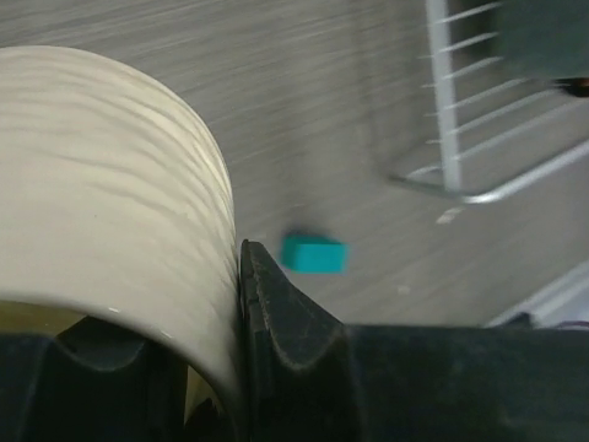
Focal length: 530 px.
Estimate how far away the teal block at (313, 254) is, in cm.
46.5
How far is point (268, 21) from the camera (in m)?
0.399
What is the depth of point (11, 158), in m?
0.092
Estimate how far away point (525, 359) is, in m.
0.033
